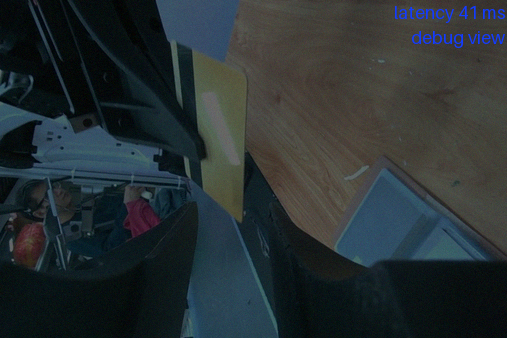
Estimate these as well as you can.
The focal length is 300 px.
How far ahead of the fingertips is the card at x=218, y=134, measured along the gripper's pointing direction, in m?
About 0.027 meters
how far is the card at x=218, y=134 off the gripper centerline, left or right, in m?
Left by 0.006 meters
